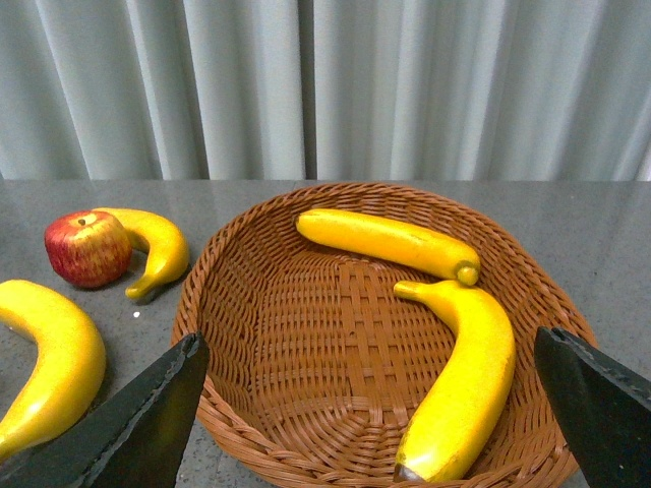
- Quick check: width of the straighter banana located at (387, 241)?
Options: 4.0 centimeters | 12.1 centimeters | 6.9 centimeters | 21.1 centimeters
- 4.0 centimeters
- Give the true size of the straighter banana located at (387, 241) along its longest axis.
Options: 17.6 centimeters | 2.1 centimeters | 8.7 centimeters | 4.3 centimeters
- 17.6 centimeters
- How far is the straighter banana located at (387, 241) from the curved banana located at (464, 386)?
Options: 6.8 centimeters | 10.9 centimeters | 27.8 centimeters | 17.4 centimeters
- 17.4 centimeters
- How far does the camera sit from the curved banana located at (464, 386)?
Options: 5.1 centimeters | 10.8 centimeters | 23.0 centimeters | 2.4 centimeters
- 23.0 centimeters
